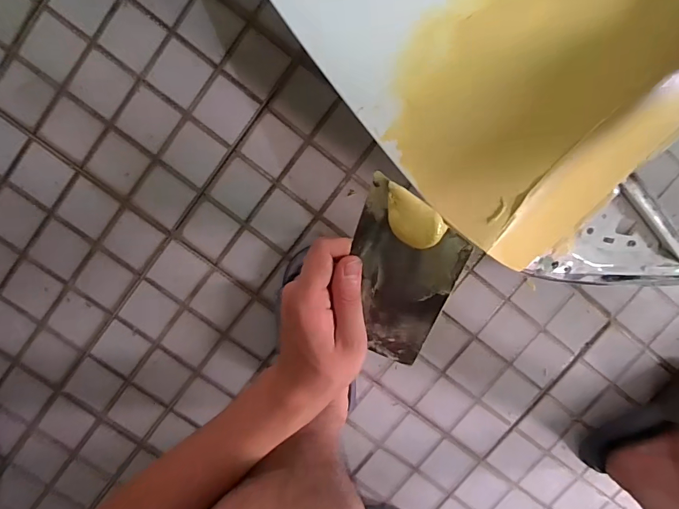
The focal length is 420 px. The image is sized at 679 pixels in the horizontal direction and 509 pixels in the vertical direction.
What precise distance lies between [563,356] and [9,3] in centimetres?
94.7

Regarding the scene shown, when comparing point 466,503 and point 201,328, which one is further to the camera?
point 466,503

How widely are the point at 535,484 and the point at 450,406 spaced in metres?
0.22

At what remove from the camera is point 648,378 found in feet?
2.27

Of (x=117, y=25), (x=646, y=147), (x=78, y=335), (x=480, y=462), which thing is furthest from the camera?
(x=480, y=462)

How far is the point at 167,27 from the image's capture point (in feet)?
1.83

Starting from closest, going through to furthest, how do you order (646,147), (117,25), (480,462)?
1. (646,147)
2. (117,25)
3. (480,462)

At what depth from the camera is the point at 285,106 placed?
576mm

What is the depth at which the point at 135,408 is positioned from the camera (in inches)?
24.93

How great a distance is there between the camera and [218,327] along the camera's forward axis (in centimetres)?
62.6

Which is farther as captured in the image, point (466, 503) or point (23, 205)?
point (466, 503)

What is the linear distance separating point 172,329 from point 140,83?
35.6 cm

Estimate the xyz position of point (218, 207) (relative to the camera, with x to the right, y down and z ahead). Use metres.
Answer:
(-0.176, -0.067, 0.592)

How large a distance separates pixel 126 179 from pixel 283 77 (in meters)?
0.27

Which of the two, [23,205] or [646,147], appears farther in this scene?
[23,205]

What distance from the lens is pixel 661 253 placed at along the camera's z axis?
0.56 m

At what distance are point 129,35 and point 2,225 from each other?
32.7cm

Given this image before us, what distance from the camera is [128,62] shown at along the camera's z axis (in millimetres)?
560

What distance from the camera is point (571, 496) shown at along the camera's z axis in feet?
2.39

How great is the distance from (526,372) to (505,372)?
36mm

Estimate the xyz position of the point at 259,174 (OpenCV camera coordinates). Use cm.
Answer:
(-11.6, -11.4, 59.0)

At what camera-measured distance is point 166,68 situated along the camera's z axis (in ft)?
1.85

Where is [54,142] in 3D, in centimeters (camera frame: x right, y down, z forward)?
(-40.7, -15.9, 57.4)
